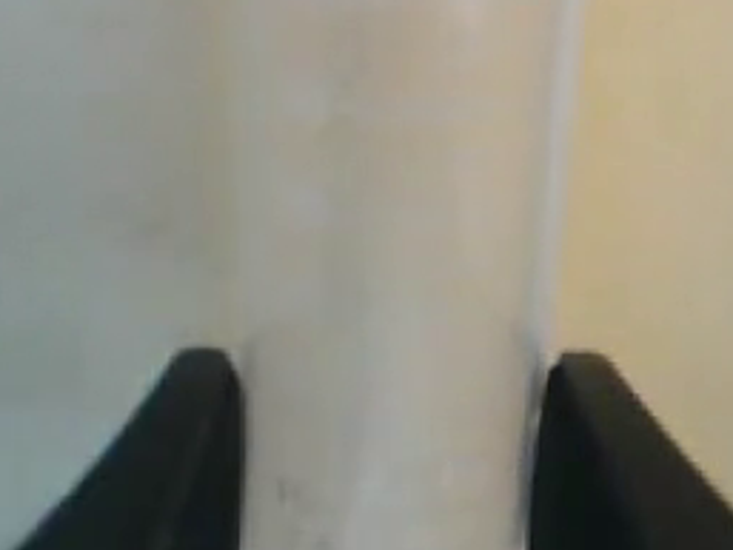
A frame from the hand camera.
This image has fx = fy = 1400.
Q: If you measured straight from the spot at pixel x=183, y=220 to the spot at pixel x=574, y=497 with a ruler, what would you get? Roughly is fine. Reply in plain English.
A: 5 centimeters
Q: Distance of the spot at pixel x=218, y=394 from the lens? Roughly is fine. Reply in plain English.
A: I'd estimate 11 centimeters.
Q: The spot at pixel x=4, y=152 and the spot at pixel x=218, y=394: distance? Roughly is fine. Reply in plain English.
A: Best guess: 3 centimeters.
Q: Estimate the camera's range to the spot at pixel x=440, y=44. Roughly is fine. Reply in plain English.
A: I'd say 12 centimeters.
